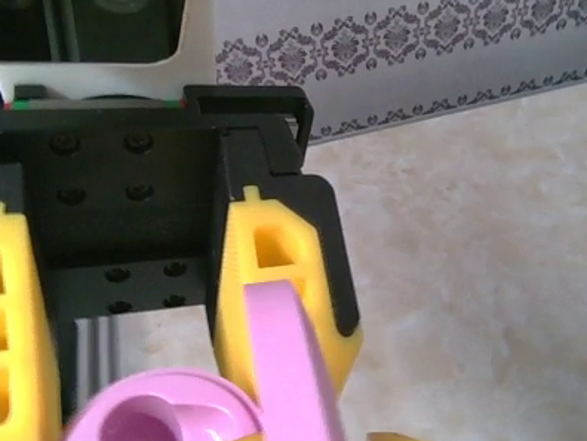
Check which of the desk located at (561, 265) and pixel (151, 21) is farther from the camera.

the desk located at (561, 265)

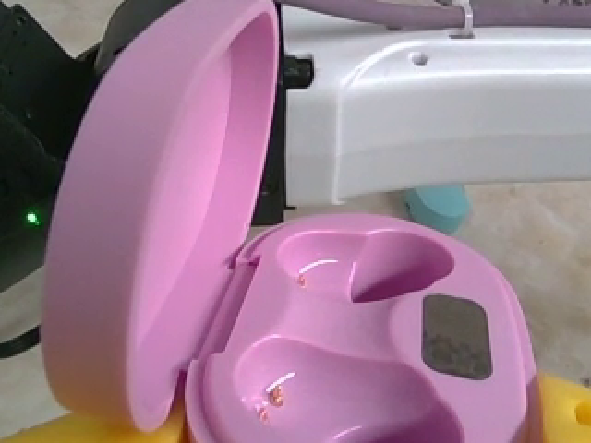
Check which of pixel (10, 35) and pixel (516, 368) is farther from the camera.

pixel (10, 35)

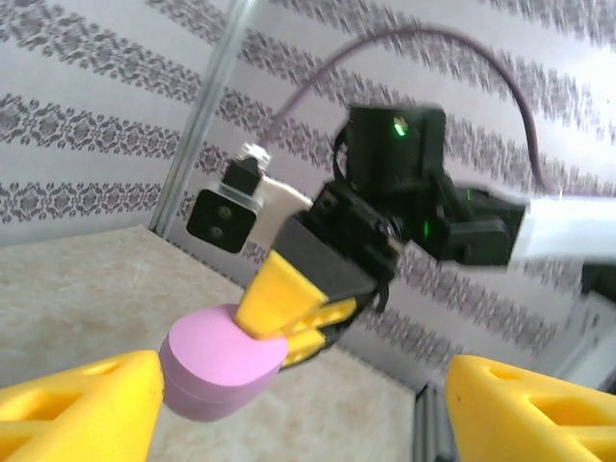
Check which of the case located at (219, 371) and pixel (64, 215) is farther from the camera.

pixel (64, 215)

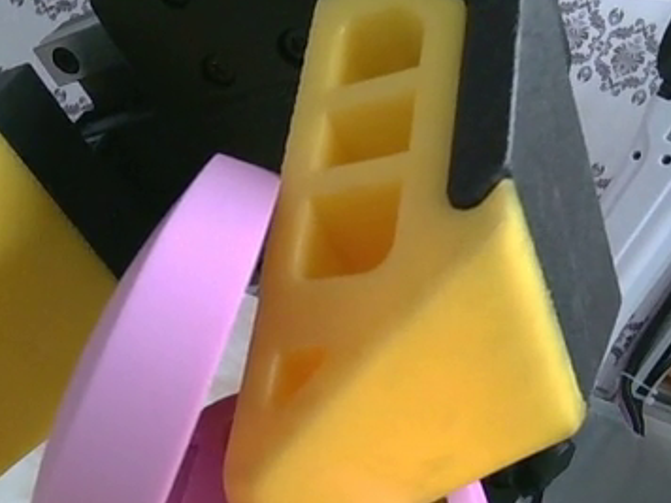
Check which of the lid located at (159, 409) and pixel (538, 14) is farther from the camera.

pixel (538, 14)

